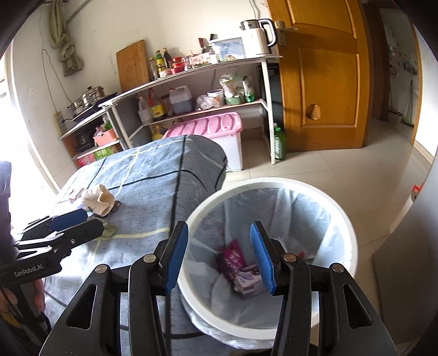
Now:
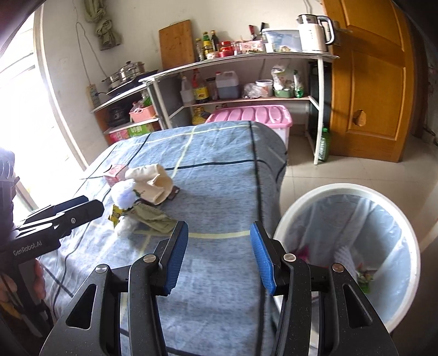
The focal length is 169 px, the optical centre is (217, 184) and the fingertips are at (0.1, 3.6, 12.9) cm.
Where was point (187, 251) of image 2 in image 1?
[121, 248]
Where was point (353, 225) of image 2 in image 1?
[279, 216]
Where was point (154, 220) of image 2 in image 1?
[102, 228]
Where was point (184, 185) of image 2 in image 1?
[124, 199]
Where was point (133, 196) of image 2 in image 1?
[87, 211]
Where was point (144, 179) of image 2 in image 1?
[94, 198]
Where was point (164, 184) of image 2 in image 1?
[108, 199]
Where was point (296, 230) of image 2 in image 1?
[214, 226]
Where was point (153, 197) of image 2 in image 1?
[100, 211]
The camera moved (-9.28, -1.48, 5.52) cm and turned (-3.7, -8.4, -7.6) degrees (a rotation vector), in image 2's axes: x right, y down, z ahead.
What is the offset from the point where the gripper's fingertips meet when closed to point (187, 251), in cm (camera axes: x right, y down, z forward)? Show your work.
In image 1: (121, 248)
Lens distortion: too large to triangulate
Depth by eye: about 19.5 cm
Right of the camera: about -3.7 cm
Down from the camera: about 8.3 cm
From the fingertips = (right, down, depth) - fingertips = (-3.7, 8.3, 19.5) - (0.1, 3.6, 12.9) = (-3.8, 4.7, 6.6) cm
Between the fingers? no
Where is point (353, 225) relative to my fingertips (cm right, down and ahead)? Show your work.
In image 1: (279, 216)
Lens distortion: too large to triangulate
Depth by eye: about 22.1 cm
Right of the camera: about 24.2 cm
Down from the camera: about 7.4 cm
From the fingertips = (right, down, depth) - fingertips = (24.2, 7.4, 22.1) - (0.1, 3.6, 12.9) = (24.1, 3.8, 9.2) cm
Between the fingers? no
